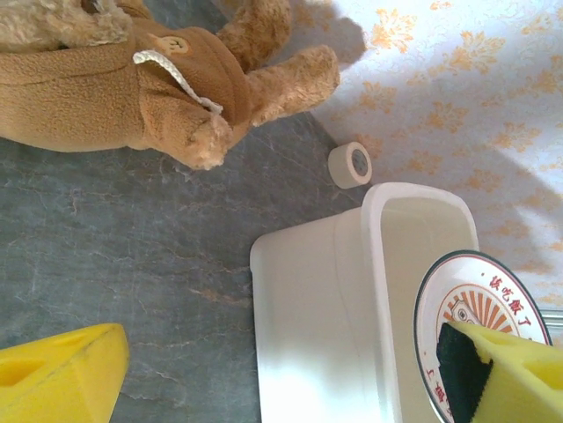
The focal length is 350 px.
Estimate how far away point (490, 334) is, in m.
0.082
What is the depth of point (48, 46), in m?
0.211
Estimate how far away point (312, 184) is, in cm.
49.9
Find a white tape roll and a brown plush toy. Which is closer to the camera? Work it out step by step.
White tape roll: pixel (348, 160), depth: about 51.0 cm
Brown plush toy: pixel (97, 77), depth: about 22.5 cm
Comparison: 22.5 < 51.0
Answer: brown plush toy
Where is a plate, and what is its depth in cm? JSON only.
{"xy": [468, 286], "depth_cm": 34.3}
